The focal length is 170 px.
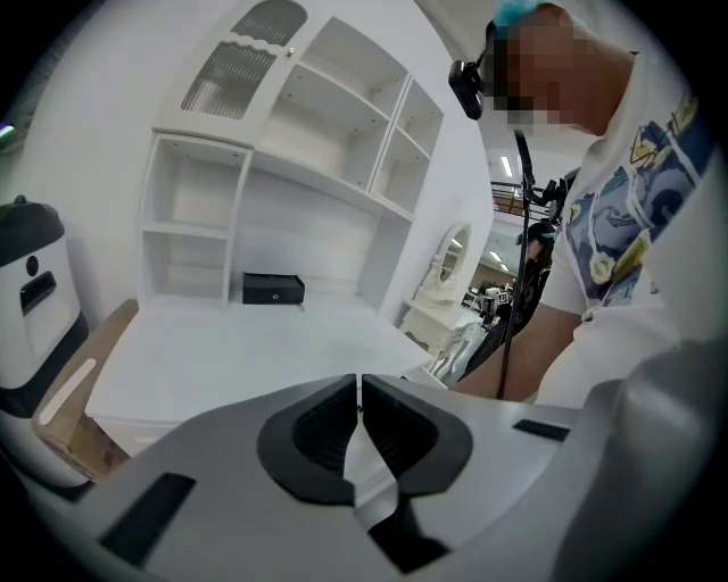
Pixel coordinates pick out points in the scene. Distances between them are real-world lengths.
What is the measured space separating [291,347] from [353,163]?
29.25 inches

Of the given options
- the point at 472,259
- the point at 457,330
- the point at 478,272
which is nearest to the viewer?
the point at 457,330

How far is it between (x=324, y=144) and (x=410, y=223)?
516 mm

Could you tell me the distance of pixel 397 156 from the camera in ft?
2.299

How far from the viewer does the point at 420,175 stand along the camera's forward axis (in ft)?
2.278

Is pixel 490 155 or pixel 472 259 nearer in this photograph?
pixel 472 259

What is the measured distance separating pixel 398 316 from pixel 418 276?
0.370 m

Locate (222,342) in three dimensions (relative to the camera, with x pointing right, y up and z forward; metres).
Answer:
(-0.356, -0.131, 0.358)

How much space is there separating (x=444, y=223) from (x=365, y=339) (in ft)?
3.824

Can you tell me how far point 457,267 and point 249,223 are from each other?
1.901 meters

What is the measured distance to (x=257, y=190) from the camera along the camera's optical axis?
53.7 centimetres

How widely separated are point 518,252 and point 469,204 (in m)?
3.723

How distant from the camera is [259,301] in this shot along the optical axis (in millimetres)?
584

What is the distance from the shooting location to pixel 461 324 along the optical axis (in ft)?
4.065

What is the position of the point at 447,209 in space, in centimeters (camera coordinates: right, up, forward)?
(68.6, 65.5, 120.9)

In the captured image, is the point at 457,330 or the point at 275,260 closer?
the point at 275,260

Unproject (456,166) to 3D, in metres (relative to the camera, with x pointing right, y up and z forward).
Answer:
(0.741, 0.978, 1.061)

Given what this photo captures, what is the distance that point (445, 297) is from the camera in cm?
154.2

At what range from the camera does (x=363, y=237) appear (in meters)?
0.896

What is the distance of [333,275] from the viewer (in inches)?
35.13

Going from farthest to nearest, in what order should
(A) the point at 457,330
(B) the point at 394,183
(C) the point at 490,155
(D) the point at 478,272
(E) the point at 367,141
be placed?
1. (D) the point at 478,272
2. (C) the point at 490,155
3. (A) the point at 457,330
4. (B) the point at 394,183
5. (E) the point at 367,141

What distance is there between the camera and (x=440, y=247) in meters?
1.360

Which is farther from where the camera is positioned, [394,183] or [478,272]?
[478,272]
